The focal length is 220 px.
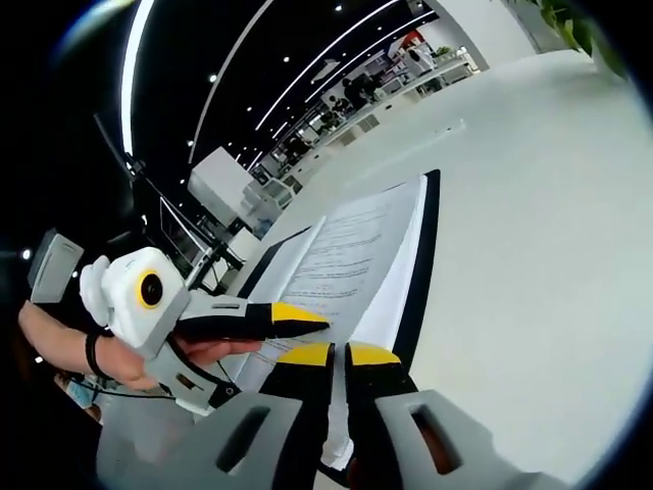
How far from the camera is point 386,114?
6.182 ft

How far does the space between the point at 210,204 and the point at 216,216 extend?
1.141 ft

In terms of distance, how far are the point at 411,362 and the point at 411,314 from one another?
3.5 cm

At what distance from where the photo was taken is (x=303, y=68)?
3866 millimetres

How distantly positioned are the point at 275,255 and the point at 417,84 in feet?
7.171

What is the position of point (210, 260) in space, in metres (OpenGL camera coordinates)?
(-0.411, -0.037, -0.628)

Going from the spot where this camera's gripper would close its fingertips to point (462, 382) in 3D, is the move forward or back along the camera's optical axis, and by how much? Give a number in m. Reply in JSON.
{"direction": "back", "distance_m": 0.044}

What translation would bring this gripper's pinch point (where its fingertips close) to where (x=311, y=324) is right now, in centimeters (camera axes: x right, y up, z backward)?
(-2.3, 0.1, -4.2)

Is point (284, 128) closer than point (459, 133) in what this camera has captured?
No

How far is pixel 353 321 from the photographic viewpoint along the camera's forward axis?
0.161m

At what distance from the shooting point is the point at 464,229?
151 mm

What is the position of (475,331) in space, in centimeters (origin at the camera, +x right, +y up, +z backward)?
(7.9, -4.6, -9.6)

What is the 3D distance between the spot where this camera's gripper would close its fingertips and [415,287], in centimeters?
6.9

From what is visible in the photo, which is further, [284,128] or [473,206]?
[284,128]

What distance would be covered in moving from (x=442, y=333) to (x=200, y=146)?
5281 millimetres

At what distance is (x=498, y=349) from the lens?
78 mm

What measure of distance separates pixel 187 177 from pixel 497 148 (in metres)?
5.582

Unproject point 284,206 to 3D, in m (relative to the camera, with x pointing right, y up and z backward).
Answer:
(-0.853, 0.720, -3.494)

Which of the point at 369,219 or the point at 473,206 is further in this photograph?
the point at 369,219

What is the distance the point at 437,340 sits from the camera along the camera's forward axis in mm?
110

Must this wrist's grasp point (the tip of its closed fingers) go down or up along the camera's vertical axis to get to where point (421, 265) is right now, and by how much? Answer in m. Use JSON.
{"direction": "up", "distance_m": 0.049}

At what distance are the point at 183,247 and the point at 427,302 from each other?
87.2cm

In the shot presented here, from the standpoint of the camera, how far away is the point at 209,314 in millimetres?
151

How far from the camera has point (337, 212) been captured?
343 millimetres

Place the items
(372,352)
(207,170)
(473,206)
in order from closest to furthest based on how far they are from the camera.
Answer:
(372,352)
(473,206)
(207,170)

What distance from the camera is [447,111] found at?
1.234 ft

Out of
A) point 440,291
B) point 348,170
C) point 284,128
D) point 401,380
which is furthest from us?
point 284,128
